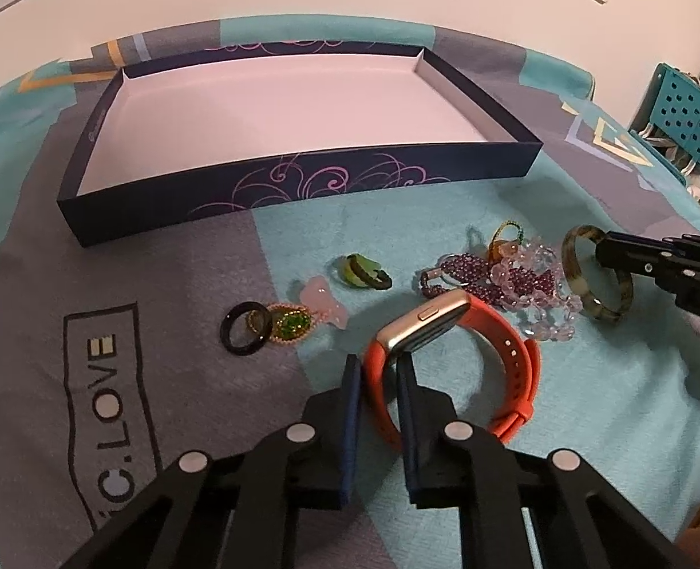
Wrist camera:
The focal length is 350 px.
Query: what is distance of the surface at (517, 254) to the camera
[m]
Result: 0.165
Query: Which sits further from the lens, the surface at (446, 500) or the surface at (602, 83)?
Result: surface at (602, 83)
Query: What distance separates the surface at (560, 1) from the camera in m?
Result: 0.333
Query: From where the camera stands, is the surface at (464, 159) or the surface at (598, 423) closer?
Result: surface at (598, 423)
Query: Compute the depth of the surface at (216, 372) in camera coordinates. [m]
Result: 0.124
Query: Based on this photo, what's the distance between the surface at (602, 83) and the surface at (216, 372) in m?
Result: 0.803
